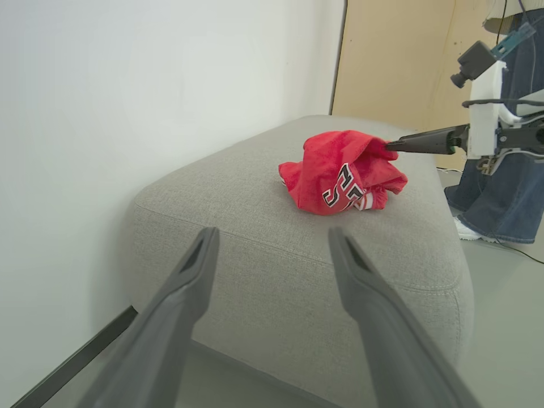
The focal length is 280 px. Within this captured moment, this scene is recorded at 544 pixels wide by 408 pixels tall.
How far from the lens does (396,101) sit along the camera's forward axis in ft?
5.101

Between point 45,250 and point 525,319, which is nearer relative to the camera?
point 45,250

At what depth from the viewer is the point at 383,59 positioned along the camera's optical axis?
1485mm

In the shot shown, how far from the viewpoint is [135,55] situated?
44.2 cm

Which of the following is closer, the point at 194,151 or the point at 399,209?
the point at 399,209

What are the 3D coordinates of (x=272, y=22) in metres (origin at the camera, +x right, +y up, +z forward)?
(0.002, 0.539, 0.791)

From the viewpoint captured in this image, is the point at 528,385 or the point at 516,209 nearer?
the point at 528,385

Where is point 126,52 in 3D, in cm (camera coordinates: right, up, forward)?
(-23.1, 24.0, 42.6)

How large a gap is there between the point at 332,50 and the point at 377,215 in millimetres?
1301

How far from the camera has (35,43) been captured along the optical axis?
31.9cm

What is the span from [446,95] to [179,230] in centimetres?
168.1

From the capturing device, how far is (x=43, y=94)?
1.126ft

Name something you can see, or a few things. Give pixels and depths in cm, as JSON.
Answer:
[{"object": "seat", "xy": [268, 215], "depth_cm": 37.8}]

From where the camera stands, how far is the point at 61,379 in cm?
47.1

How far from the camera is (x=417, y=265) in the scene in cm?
31.8

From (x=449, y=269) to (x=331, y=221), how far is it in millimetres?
151

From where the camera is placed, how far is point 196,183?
448mm

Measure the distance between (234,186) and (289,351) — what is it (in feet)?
0.811
